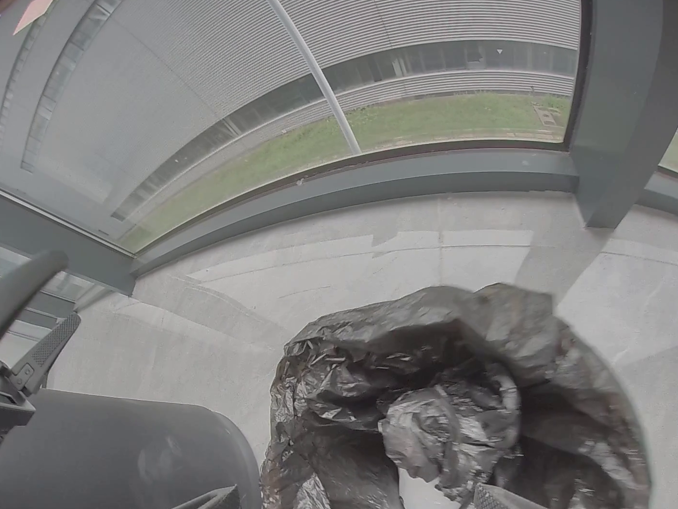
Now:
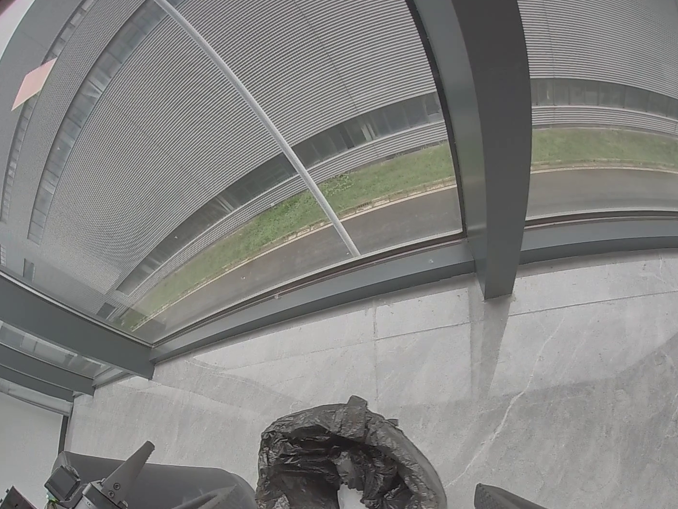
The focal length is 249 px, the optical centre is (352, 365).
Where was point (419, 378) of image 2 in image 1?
hidden
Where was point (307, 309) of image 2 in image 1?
[342, 201]
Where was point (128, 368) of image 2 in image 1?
[111, 284]
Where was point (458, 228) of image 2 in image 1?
[560, 138]
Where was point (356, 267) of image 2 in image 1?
[421, 153]
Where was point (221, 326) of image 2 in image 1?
[219, 224]
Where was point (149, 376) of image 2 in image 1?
[129, 292]
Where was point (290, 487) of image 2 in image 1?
[328, 456]
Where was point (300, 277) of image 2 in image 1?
[338, 160]
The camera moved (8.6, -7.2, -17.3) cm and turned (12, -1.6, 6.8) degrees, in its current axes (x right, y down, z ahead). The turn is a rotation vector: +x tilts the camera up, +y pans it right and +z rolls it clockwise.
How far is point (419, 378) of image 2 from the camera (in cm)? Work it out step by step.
Same point in image 1: hidden, so can't triangulate
Depth by eye: about 51.2 cm
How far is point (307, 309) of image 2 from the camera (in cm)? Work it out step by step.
Same point in image 1: (342, 201)
Lens distortion: too large to triangulate
Depth by eye: about 68.4 cm
